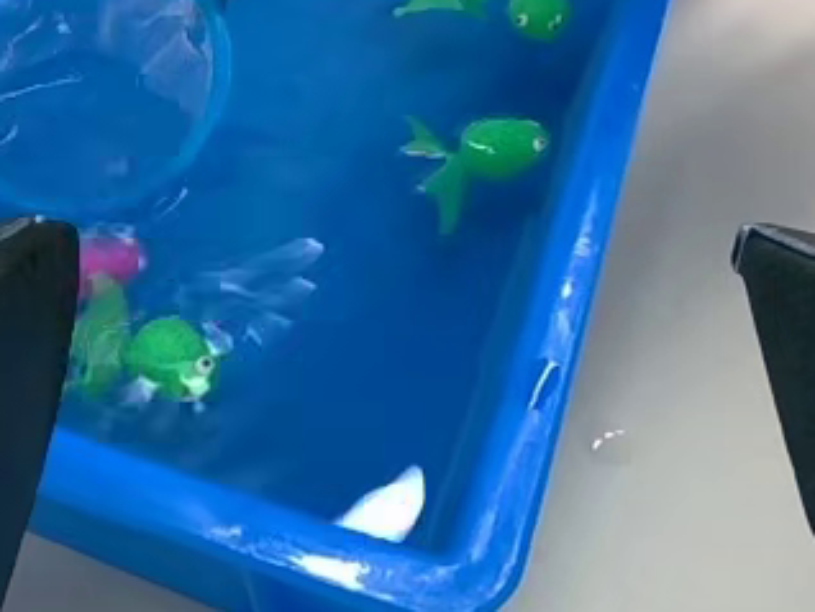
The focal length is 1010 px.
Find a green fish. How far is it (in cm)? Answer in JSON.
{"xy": [501, 147], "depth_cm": 25.1}
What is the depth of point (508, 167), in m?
0.254
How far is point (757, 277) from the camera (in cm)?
9.6
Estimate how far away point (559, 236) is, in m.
0.186
